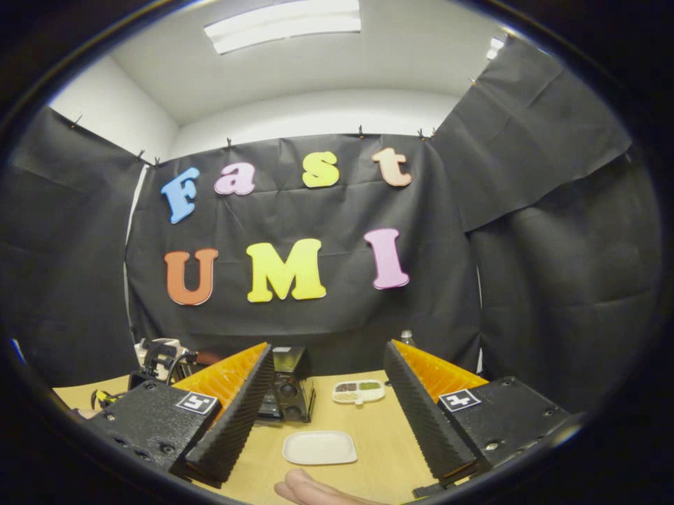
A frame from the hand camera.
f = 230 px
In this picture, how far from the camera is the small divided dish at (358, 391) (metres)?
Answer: 0.586
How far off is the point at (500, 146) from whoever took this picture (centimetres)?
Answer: 63.7
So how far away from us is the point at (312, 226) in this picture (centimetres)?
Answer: 105.1
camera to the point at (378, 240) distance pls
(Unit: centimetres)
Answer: 104.6
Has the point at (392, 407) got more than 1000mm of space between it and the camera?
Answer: no
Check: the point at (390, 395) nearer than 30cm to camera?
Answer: no
